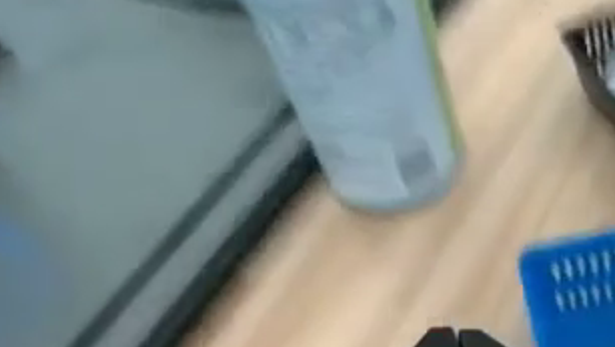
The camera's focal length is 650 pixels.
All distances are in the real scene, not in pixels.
**Question:** Checking: how far is point (65, 267) from point (333, 157)?
**Answer:** 6 ft

**Question:** I'd like the distance from the camera to point (461, 33).
**Answer:** 2 ft

**Question:** camera to point (217, 113) longer than camera to point (49, 303)?
**Answer:** Yes

**Question:** Looking at this photo, what's the depth of point (65, 267)?
**Answer:** 7 ft

**Question:** Tell me if point (473, 335) is nearer to the camera than 0.26 ft.
**Answer:** No

